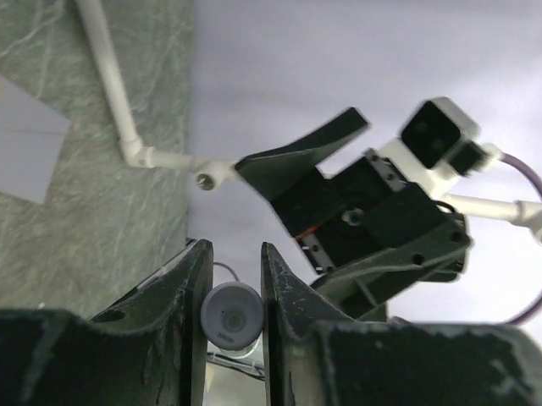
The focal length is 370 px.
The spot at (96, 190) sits 52.1 cm from the camera.
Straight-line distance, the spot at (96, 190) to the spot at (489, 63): 74.5 cm.
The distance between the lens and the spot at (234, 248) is 91.6 cm.
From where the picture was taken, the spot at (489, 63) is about 71.7 cm away.
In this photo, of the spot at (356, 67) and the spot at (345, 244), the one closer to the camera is the spot at (345, 244).
